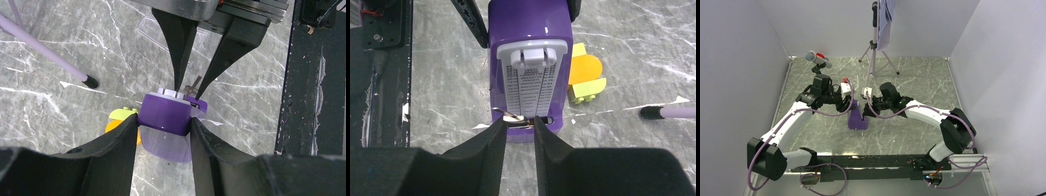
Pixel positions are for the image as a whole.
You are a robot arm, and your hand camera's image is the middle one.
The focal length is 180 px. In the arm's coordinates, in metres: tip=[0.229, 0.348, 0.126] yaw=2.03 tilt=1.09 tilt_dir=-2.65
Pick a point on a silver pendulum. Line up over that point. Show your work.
Silver pendulum: at (513, 118)
Going straight down, the gripper lands at: (519, 119)
Offset right in the image ≈ -0.005 m
Offset up in the image ≈ 0.001 m
Image right, in the arm's axes = (cos(yaw), sin(yaw)) = (cos(2.03), sin(2.03)) = (-0.443, 0.896)
Image up, in the arm's axes = (-sin(yaw), cos(yaw)) = (-0.896, -0.443)
Move = offset right × image right + offset up × image up = -0.005 × (-0.443, 0.896) + 0.001 × (-0.896, -0.443) = (0.001, -0.005) m
Goal = tip + move = (0.229, 0.348) + (0.001, -0.005) = (0.230, 0.343) m
Length of the move = √(0.001² + (-0.005)²) = 0.005 m
Lined up before the move (within 0.02 m)? 0.005 < 0.02, so yes
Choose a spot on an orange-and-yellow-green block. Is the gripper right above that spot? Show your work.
Orange-and-yellow-green block: at (584, 77)
Going straight down, the gripper lands at: (519, 119)
Offset right in the image ≈ 0.079 m
Offset up in the image ≈ 0.066 m
Image right, in the arm's axes = (cos(yaw), sin(yaw)) = (cos(2.03), sin(2.03)) = (-0.443, 0.896)
Image up, in the arm's axes = (-sin(yaw), cos(yaw)) = (-0.896, -0.443)
Move = offset right × image right + offset up × image up = 0.079 × (-0.443, 0.896) + 0.066 × (-0.896, -0.443) = (-0.094, 0.042) m
Goal = tip + move = (0.229, 0.348) + (-0.094, 0.042) = (0.135, 0.390) m
Length of the move = √((-0.094)² + 0.042²) = 0.103 m
Lined up (within 0.02 m)? 0.103 ≥ 0.02, so no
